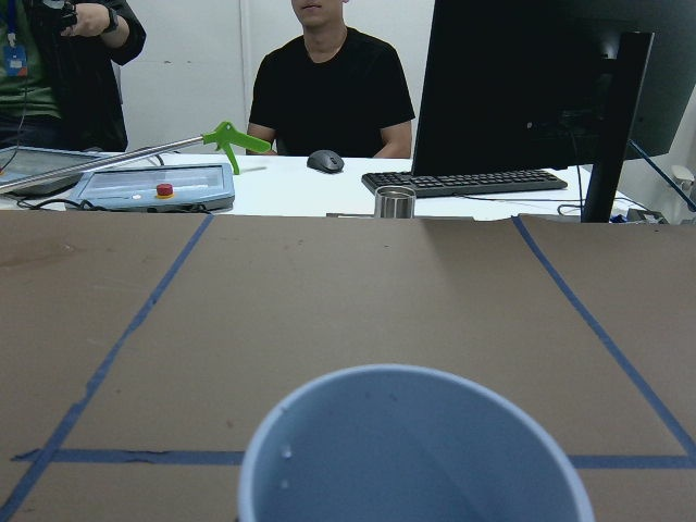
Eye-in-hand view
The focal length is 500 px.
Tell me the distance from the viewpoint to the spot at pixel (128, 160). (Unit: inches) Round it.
41 in.
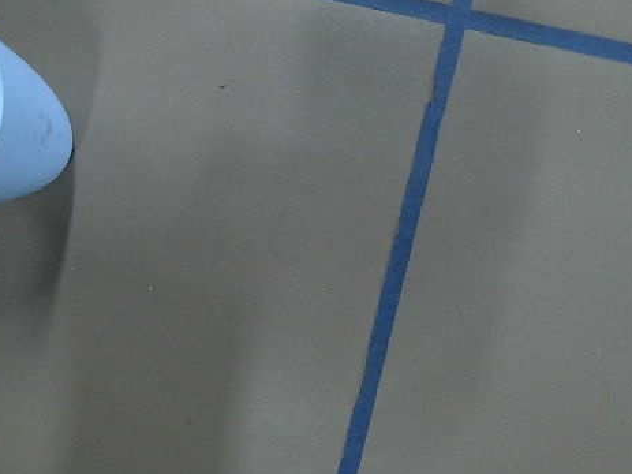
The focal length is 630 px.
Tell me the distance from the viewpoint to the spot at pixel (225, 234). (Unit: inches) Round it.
13 in.
